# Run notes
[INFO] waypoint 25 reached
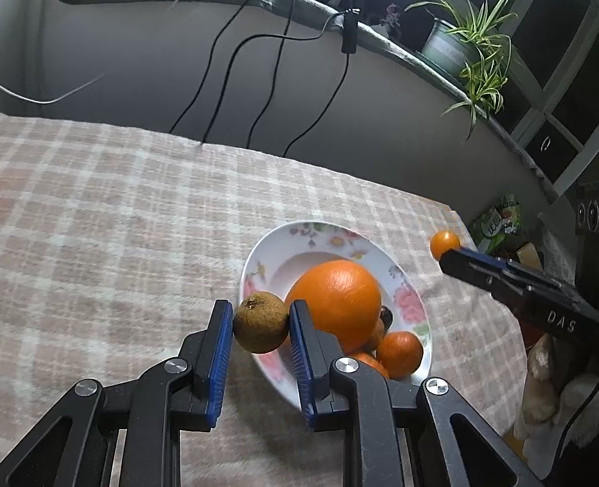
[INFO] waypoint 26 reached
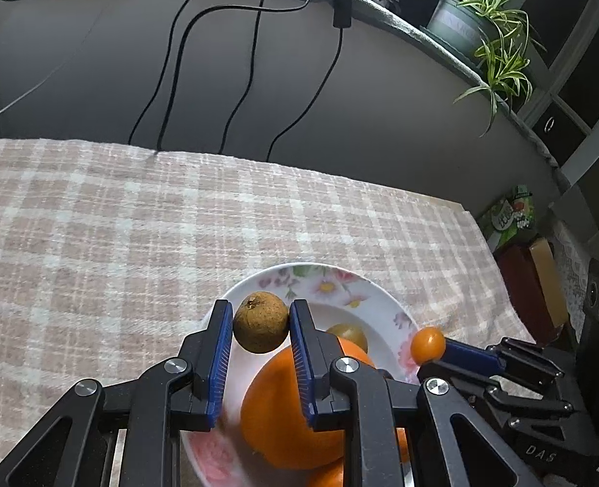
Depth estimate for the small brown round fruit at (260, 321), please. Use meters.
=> It's roughly 0.117 m from the lens.
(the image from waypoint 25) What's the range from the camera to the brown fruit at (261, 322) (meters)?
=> About 0.118 m.
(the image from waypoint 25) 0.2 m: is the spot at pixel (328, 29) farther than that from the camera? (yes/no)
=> Yes.
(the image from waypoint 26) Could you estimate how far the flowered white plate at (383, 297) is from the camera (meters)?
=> I'd estimate 0.217 m.
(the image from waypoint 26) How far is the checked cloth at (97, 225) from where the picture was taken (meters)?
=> Its depth is about 0.177 m.
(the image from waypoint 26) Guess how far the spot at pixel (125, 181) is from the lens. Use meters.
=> The depth is 0.209 m.
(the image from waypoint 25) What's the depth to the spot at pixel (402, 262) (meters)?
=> It's 0.355 m away.
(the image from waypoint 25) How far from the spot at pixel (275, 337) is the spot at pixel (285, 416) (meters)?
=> They're about 0.099 m apart.
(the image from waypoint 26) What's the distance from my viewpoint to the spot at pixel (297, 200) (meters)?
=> Roughly 0.285 m.
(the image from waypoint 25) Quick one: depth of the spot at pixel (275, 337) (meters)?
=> Roughly 0.120 m from the viewpoint.
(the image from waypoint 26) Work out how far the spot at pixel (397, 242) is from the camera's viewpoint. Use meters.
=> Its depth is about 0.321 m.
